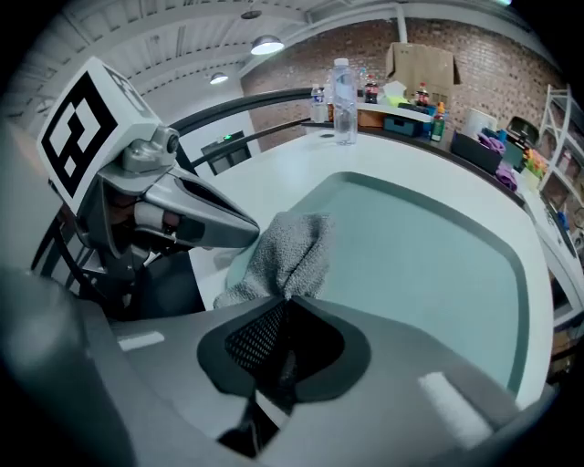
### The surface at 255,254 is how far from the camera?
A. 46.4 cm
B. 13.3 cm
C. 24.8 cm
B.

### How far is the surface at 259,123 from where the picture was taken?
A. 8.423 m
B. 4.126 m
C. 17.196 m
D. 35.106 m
B.

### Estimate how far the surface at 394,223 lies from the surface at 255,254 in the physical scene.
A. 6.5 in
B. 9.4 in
A.

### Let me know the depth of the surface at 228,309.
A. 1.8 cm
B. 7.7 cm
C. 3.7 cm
B.

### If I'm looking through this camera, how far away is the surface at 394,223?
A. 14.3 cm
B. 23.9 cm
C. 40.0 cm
A.

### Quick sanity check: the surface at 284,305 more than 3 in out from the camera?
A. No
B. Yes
B.

